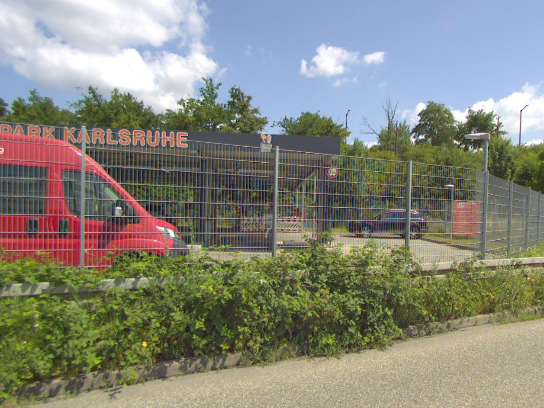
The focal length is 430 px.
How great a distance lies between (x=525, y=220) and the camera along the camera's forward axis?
12556 mm

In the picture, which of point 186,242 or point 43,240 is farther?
point 43,240

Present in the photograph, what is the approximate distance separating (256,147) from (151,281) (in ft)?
34.5

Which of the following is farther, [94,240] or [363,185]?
[363,185]

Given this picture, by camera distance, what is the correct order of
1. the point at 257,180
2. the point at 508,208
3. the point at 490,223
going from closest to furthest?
the point at 490,223
the point at 508,208
the point at 257,180

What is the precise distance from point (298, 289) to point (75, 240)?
2.74 metres

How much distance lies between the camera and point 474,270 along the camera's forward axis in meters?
6.61

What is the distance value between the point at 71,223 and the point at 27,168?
142 centimetres

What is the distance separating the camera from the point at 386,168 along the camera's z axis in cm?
4166

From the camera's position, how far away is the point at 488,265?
23.1ft

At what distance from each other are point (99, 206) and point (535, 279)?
714cm

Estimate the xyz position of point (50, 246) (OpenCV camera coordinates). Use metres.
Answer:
(-3.07, 0.58, 6.27)

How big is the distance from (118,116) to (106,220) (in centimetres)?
4079

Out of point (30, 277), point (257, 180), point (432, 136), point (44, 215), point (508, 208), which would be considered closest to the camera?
point (30, 277)

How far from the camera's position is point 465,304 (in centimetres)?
596

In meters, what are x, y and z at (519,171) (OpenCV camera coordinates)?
(21.33, -2.74, 35.04)

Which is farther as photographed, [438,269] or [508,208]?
[508,208]

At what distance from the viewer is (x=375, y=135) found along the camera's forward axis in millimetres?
65691

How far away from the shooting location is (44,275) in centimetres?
435

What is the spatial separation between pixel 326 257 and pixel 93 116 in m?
50.6

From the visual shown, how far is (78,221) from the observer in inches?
257

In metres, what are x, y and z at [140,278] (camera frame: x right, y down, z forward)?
(-1.35, 0.75, 4.55)

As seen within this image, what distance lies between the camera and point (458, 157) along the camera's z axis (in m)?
41.5
